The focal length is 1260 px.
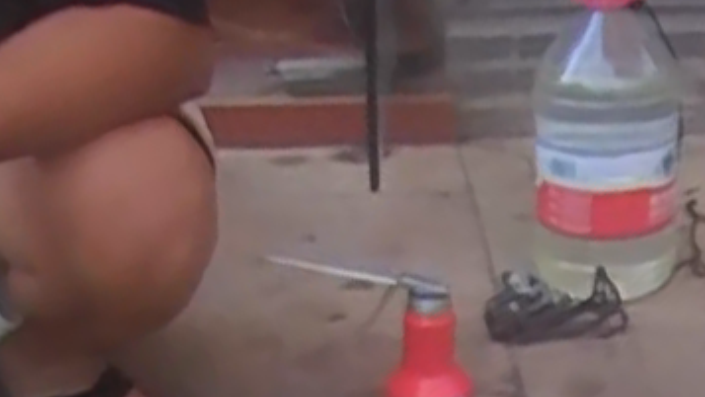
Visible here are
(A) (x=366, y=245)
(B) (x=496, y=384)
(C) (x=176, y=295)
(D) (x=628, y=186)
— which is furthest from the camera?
(A) (x=366, y=245)

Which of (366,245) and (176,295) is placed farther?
(366,245)

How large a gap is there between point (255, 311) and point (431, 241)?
344mm

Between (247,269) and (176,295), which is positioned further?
(247,269)

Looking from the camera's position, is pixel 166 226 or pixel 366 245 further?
pixel 366 245

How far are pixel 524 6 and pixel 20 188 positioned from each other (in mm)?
1314

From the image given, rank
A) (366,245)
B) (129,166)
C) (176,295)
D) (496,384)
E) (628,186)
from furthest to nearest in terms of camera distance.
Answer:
1. (366,245)
2. (628,186)
3. (496,384)
4. (176,295)
5. (129,166)

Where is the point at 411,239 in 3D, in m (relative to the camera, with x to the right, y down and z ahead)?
(0.072, 0.051, 1.531)

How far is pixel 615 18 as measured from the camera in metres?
1.33

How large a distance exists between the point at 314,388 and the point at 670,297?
410 mm

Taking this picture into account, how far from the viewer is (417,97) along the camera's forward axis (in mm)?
1860

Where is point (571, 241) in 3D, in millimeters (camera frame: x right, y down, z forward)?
(241, 48, 1383)

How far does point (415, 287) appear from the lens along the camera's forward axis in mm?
1095

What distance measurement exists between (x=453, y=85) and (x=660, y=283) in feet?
2.02

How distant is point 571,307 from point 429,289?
0.23 m

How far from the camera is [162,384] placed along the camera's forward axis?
1.12 meters

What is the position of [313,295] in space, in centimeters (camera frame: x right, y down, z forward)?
(-4.1, 10.0, 130.0)

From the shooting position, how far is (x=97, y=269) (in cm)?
87.3

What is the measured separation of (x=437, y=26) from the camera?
1.93 meters

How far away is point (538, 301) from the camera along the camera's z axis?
126.4 cm

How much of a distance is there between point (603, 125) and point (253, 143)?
0.56 meters

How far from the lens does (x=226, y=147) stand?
1648mm

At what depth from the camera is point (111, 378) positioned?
109.3cm
